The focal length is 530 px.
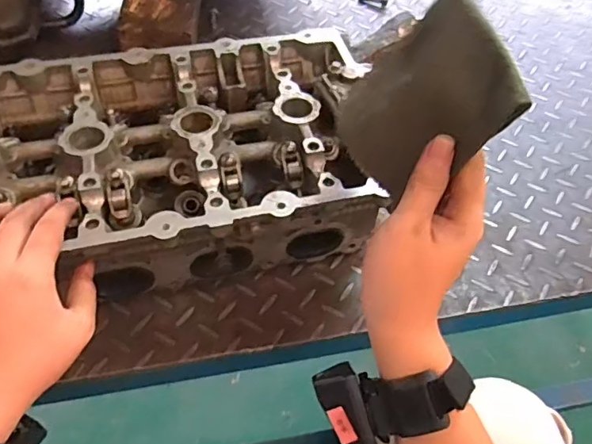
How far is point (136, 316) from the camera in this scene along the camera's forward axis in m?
0.50

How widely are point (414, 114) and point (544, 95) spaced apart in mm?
451

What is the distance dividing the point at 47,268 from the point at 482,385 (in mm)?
356

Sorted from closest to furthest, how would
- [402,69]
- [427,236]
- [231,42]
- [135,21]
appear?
1. [427,236]
2. [402,69]
3. [231,42]
4. [135,21]

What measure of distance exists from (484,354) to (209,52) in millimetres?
891

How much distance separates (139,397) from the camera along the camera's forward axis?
3.488 ft

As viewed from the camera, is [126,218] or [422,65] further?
[126,218]

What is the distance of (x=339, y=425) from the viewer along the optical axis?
1.130 ft

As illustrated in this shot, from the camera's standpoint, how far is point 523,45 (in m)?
0.75

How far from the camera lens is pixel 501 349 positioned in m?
1.11

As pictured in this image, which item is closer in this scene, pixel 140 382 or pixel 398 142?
pixel 398 142

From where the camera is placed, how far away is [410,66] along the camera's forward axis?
0.34 metres

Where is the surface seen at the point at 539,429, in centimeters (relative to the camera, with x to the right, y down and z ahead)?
(18.8, 16.0, 40.1)

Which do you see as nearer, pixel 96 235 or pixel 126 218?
pixel 96 235

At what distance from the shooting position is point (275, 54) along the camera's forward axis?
1.779 feet

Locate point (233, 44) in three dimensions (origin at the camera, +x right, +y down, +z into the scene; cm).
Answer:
(-6.2, -17.8, 54.2)

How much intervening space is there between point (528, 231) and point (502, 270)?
0.218ft

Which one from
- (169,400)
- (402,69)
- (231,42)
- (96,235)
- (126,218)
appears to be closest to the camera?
(402,69)

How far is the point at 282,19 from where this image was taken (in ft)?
2.57

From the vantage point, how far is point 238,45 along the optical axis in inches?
21.35

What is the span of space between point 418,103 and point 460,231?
3.28 inches

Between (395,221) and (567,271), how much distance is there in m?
0.32

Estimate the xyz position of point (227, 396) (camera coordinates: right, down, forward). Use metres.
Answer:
(-0.141, 0.361, 1.095)
